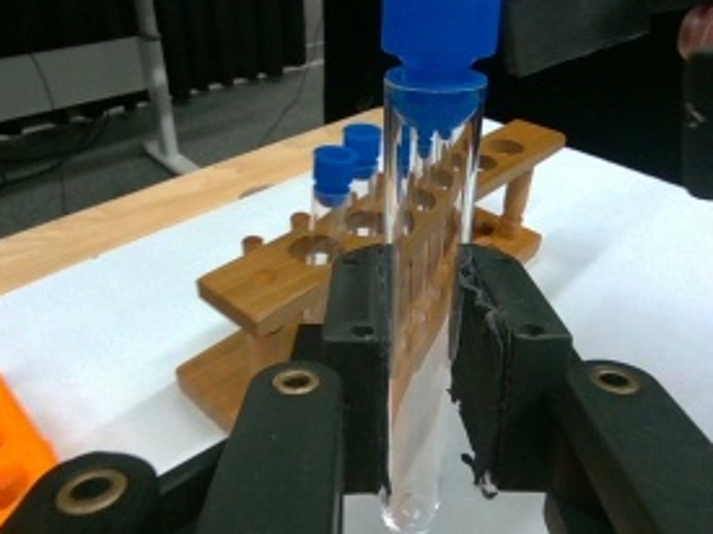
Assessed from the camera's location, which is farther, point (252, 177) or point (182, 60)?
point (182, 60)

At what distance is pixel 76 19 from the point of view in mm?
1870

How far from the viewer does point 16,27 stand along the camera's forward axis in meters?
1.742

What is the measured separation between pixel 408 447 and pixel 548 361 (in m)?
0.031

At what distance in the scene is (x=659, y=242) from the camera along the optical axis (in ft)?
1.324

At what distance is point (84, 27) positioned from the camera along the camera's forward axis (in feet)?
6.234

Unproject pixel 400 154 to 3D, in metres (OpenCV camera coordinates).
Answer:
(0.005, -0.013, 0.068)

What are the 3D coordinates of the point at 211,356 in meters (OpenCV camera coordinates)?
(-0.071, 0.044, 0.276)

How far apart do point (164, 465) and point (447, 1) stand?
0.236m

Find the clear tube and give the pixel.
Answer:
[423,286]

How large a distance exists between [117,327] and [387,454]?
10.42 inches

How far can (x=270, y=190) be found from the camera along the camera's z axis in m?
0.448

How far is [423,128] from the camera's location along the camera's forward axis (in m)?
0.065

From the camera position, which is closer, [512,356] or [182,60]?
[512,356]

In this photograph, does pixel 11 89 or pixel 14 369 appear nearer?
pixel 14 369

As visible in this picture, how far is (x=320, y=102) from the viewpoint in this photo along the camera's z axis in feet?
7.853

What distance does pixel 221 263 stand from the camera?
1.199ft

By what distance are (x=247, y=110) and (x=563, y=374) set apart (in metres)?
2.364
